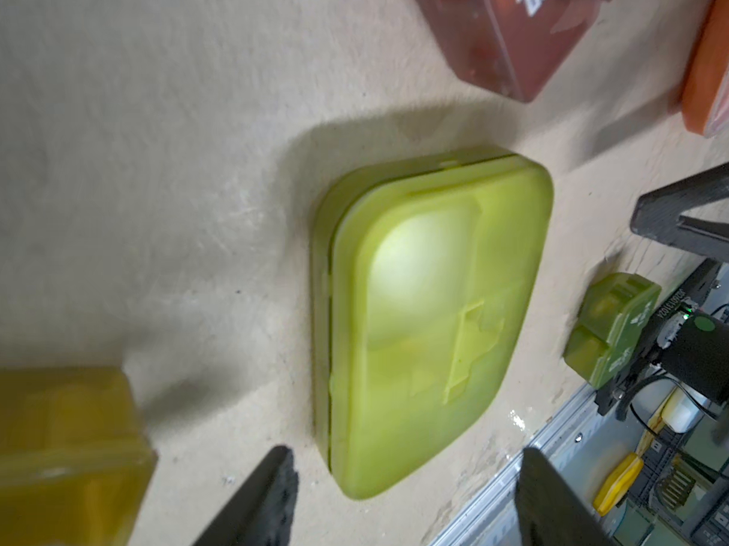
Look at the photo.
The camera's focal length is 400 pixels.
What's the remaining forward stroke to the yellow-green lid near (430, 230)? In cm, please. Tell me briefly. It's 1.9 centimeters.
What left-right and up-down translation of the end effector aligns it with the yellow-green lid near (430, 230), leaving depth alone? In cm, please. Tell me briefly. That's 0.4 centimeters to the right and 5.0 centimeters up.
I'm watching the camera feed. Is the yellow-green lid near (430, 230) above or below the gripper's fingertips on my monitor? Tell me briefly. The yellow-green lid near (430, 230) appears above the gripper's fingertips in the picture.
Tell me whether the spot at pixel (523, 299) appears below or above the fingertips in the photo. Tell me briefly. In the photo, the spot at pixel (523, 299) is above the fingertips.
